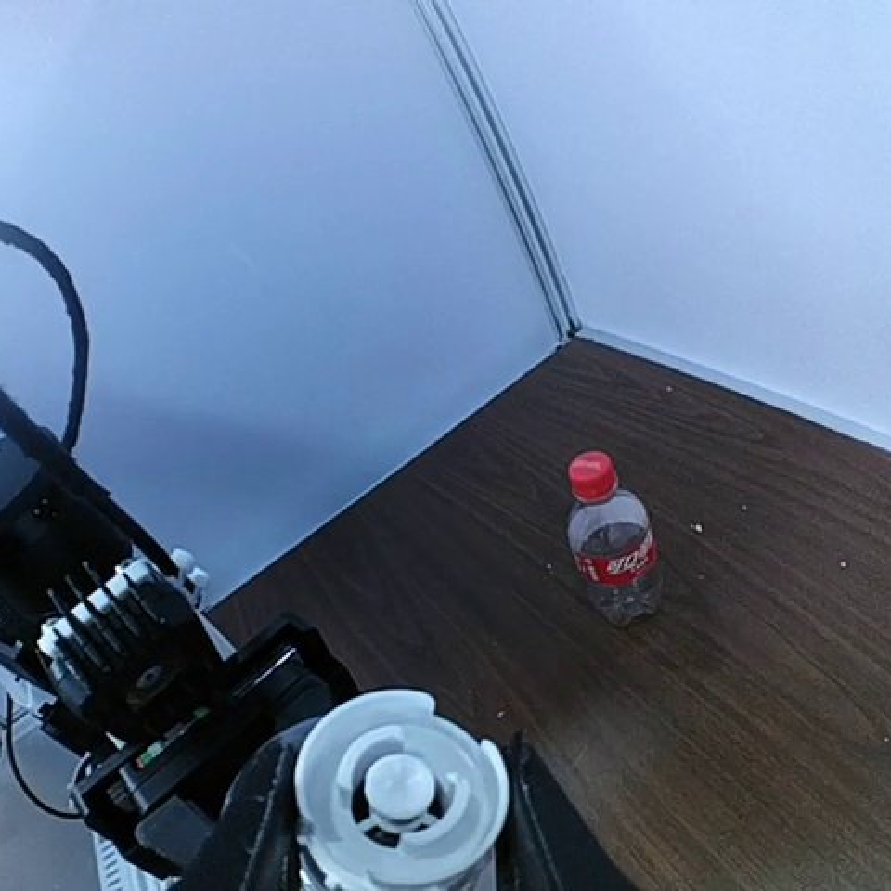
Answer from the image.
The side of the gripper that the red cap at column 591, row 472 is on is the right.
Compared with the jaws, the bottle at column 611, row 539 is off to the right.
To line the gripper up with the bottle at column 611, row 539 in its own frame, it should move 0.153 metres right and 0.142 metres down.
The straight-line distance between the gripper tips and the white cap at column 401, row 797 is 0.020 metres.
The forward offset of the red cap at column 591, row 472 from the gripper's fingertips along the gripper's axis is 0.297 metres.
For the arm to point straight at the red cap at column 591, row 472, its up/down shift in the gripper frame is 0.092 metres down.
